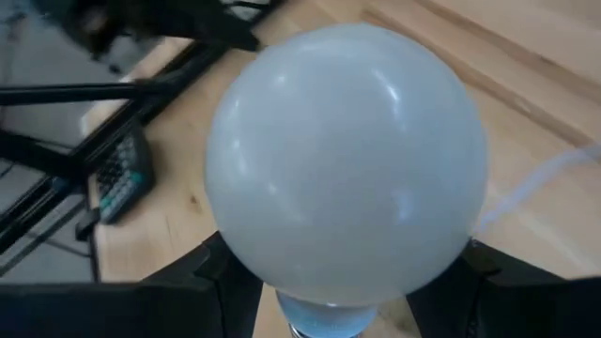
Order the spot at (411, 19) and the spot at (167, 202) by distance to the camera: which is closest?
the spot at (411, 19)
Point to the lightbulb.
(346, 151)
